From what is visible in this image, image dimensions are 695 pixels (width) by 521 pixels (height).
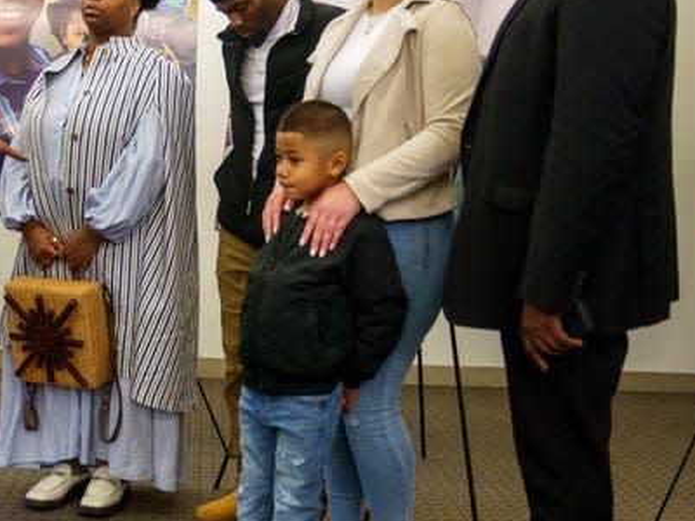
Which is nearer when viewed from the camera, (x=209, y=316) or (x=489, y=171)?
(x=489, y=171)

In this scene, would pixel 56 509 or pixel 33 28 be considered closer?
pixel 56 509

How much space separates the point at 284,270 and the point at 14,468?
1.58 m

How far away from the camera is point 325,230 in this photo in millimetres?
2281

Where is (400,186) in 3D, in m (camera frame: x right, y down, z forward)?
(0.11, -0.15, 2.31)

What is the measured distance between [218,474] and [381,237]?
5.17 ft

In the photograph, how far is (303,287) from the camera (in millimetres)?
2270

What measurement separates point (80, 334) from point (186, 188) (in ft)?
1.69

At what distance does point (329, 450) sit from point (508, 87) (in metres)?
0.83

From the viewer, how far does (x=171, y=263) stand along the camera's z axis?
314 cm

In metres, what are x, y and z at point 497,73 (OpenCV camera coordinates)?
(0.28, -0.35, 2.14)

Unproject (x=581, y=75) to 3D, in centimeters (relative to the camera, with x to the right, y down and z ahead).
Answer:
(39, -31, 194)

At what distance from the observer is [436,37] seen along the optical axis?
7.80 feet

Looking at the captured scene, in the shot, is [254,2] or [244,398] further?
[254,2]

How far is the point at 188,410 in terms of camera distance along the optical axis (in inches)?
124

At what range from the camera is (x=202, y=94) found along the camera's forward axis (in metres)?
5.12

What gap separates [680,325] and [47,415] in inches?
130

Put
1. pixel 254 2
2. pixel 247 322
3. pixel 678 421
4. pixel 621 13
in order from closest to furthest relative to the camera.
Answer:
pixel 621 13, pixel 247 322, pixel 254 2, pixel 678 421

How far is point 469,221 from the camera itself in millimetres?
2145

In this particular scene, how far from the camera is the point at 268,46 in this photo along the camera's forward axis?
3.05 m

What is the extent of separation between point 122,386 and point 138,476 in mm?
255

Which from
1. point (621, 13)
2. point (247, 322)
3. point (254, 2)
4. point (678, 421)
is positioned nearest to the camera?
point (621, 13)

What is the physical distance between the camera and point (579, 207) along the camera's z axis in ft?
6.37
